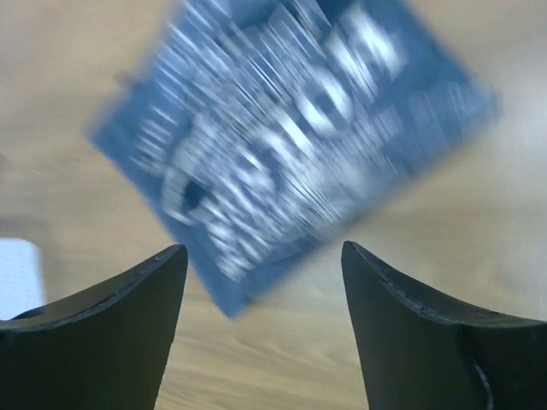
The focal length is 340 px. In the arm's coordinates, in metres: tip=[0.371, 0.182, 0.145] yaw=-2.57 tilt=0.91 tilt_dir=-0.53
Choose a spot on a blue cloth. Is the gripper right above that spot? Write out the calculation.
Blue cloth: at (278, 115)
Where the gripper would land: (342, 223)
Gap right in the image ≈ -0.046 m
Gap up in the image ≈ 0.077 m
Image right, in the arm's axes = (cos(yaw), sin(yaw)) = (cos(-2.57), sin(-2.57)) = (-0.841, -0.541)
Image up, in the arm's axes = (-sin(yaw), cos(yaw)) = (0.541, -0.841)
Move = gap right * image right + gap up * image up = -0.046 * (-0.841, -0.541) + 0.077 * (0.541, -0.841) = (0.080, -0.040) m
Target = tip + move = (0.371, 0.182) + (0.080, -0.040) = (0.451, 0.142) m
Distance to move = sqrt(0.080^2 + (-0.040)^2) = 0.089 m
Lined up (within 0.02 m)? 0.089 >= 0.02, so no
